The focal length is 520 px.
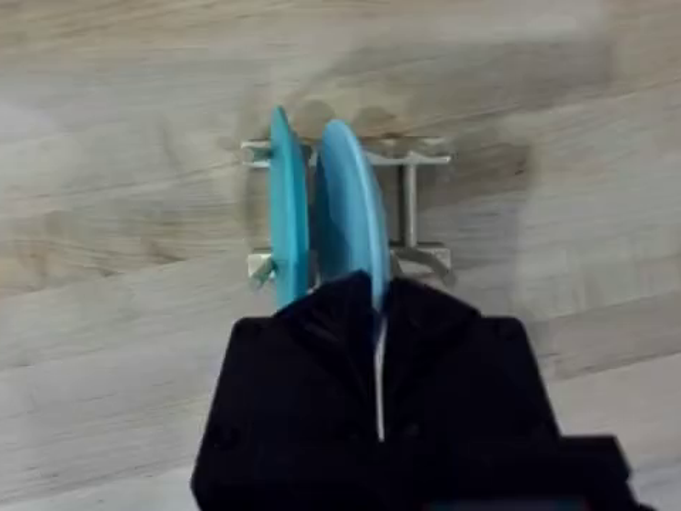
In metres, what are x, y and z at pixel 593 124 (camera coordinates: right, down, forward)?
(0.164, -0.085, 0.324)

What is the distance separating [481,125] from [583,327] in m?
0.154

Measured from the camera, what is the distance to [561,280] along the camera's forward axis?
1.117ft

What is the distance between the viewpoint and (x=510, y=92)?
0.321 meters

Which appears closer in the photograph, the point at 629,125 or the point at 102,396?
the point at 629,125

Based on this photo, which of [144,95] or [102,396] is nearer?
[144,95]

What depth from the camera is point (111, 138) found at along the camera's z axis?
0.324m

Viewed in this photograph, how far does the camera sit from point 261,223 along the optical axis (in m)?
0.333

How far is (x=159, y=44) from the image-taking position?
0.315 metres

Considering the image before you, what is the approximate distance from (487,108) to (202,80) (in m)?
0.177

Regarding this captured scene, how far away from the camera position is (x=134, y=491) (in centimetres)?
36.2

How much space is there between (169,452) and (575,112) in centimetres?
34.8

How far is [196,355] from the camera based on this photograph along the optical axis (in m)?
0.347

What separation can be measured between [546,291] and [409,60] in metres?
0.176

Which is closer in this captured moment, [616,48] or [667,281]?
[616,48]

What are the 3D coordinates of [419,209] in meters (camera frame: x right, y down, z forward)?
(0.051, -0.030, 0.332)

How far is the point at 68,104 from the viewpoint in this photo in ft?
1.050

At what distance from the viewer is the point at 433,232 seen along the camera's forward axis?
0.334 m

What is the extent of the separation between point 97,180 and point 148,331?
0.099m

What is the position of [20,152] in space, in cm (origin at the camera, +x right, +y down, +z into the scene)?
(-19.2, -6.2, 32.5)

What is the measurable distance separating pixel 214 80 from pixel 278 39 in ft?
0.151
